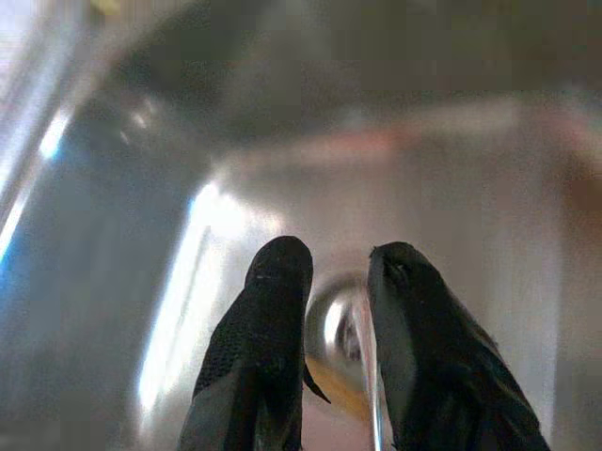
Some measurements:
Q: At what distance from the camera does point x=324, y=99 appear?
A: 273 millimeters
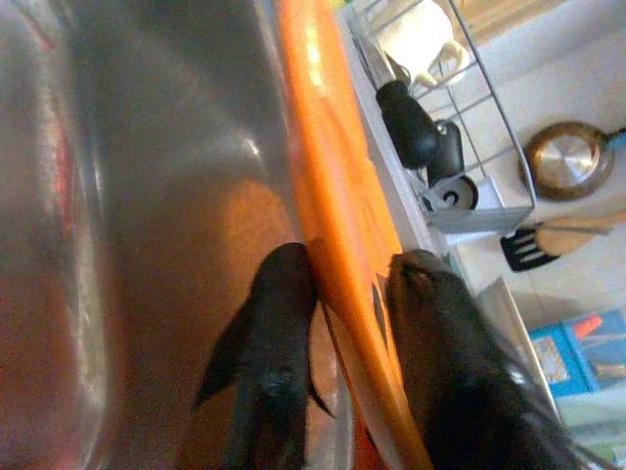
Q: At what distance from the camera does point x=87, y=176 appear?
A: 244 millimeters
